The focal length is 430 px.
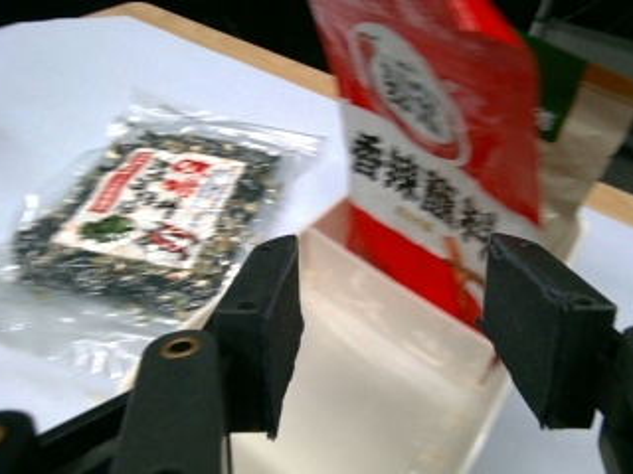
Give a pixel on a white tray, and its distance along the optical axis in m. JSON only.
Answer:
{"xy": [372, 378], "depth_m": 0.256}

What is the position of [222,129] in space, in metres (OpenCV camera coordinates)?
(-0.087, -0.101, 0.413)

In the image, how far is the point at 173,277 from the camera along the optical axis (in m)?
0.296

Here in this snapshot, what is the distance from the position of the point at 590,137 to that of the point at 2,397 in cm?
34.1

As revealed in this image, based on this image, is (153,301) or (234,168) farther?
(234,168)

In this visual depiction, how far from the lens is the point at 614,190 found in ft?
1.344

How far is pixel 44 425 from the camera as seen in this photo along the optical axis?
24.6 centimetres

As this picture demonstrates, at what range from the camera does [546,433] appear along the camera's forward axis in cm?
24.0

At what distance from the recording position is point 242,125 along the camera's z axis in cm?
41.9

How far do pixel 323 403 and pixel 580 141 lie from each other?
195mm

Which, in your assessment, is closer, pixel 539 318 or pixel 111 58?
pixel 539 318

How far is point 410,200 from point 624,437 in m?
0.175

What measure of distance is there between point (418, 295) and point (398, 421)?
72 millimetres

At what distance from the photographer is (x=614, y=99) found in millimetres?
177

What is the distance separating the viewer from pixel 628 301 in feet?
0.978

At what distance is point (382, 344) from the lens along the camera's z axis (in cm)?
26.9

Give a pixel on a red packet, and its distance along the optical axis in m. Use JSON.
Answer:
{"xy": [442, 129], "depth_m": 0.177}

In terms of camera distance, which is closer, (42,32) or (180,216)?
(180,216)

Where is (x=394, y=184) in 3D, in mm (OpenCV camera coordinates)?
(44, -29, 236)
